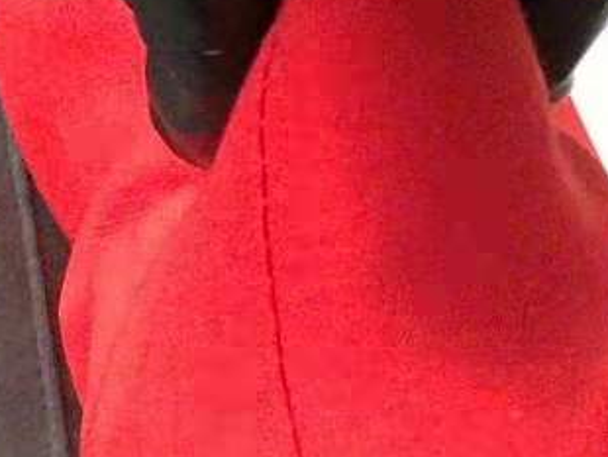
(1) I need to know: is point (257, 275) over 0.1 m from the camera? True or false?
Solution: False.
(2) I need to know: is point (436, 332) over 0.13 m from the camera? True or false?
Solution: False.
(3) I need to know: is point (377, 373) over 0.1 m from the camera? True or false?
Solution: False.
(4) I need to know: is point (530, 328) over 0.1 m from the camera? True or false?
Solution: False.
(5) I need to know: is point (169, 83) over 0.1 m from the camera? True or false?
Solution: False.
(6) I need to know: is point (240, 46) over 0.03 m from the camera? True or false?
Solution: True.
